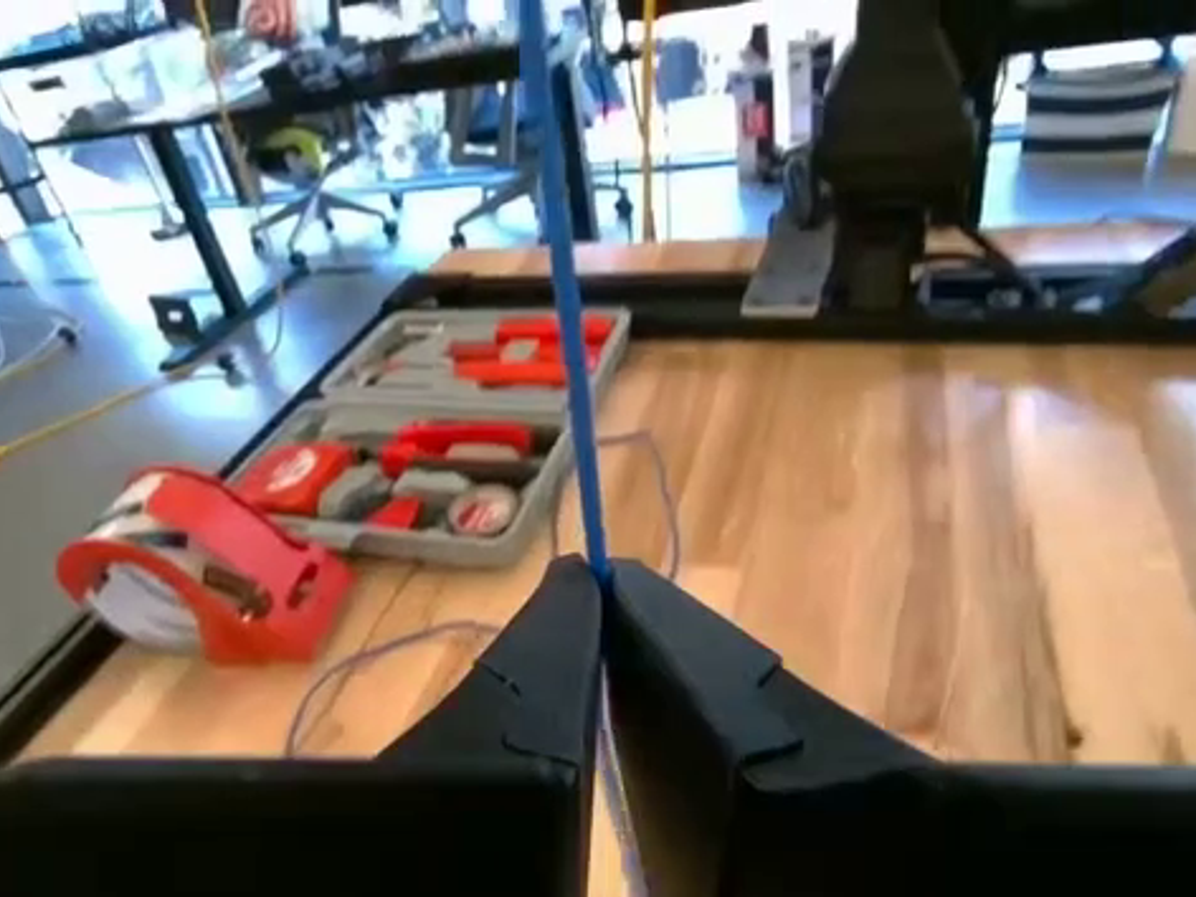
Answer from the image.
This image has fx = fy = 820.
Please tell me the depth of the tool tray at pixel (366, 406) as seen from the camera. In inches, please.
Depth: 21.9 inches.

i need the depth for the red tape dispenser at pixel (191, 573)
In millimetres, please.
382 millimetres from the camera.

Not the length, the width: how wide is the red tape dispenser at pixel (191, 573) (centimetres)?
11.9 centimetres

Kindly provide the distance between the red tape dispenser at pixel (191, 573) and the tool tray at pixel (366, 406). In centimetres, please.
Roughly 20.4 centimetres in a straight line.

